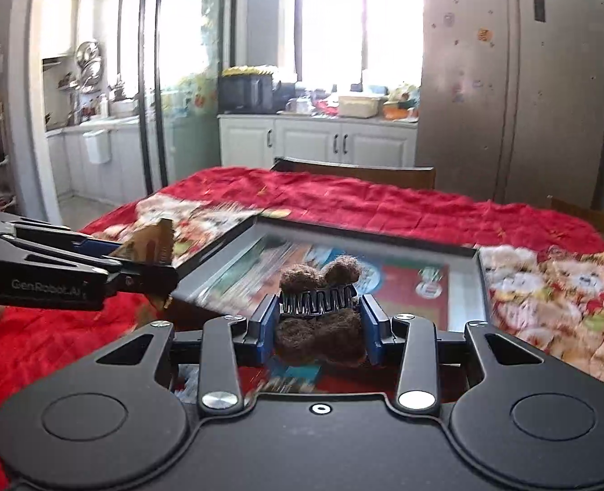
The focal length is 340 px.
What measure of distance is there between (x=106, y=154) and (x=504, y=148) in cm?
298.7

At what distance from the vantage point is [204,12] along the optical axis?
1.945 m

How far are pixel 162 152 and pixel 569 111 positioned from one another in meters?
2.240

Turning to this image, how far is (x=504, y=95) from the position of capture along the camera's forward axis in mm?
1134

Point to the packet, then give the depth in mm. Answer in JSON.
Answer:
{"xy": [148, 241], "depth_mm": 193}

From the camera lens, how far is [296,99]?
202.7 centimetres

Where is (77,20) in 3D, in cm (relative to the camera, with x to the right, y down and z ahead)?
(-273.8, -256.9, 262.0)

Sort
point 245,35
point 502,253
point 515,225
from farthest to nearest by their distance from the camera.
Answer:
point 245,35 > point 515,225 > point 502,253

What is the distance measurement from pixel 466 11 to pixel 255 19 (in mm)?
1720

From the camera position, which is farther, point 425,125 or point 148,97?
point 148,97

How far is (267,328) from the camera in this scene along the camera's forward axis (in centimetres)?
10.9

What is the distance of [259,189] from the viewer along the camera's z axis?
2.290 feet

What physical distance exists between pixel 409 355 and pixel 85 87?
4.307 meters

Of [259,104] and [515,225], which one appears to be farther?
[259,104]

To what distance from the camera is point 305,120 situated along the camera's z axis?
6.381 feet

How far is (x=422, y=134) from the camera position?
1.373 metres

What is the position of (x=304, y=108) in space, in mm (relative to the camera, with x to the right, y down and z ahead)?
(13, -872, 2030)

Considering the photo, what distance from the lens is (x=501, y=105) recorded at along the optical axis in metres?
1.161
